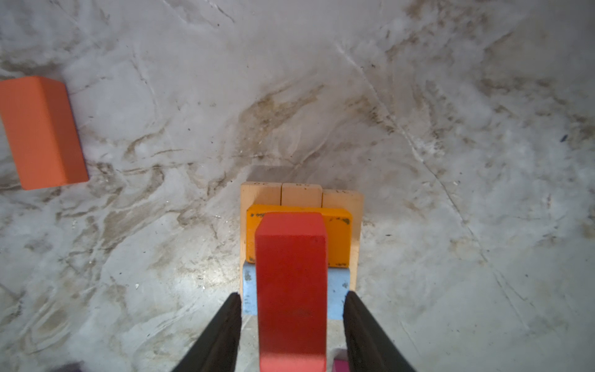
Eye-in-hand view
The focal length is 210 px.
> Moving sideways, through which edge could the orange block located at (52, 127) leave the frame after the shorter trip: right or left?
left
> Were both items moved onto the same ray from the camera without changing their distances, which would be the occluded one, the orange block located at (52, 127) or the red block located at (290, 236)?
the orange block
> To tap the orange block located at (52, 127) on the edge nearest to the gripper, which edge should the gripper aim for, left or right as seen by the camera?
right
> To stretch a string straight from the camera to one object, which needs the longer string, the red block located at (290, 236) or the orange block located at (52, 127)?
the orange block
